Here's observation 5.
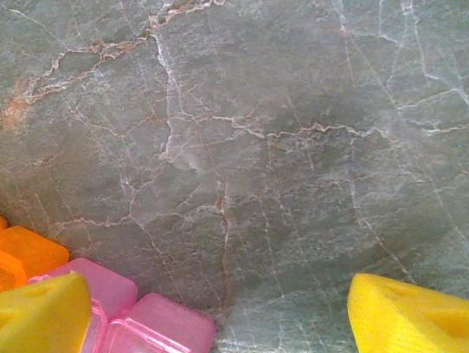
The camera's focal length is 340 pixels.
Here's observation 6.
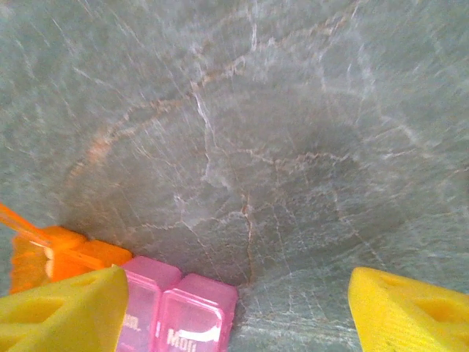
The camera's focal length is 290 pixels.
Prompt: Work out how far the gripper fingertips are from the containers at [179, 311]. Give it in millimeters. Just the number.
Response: 39

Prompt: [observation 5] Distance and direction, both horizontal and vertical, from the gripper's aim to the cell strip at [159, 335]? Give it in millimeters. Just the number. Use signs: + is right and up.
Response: -17, -11

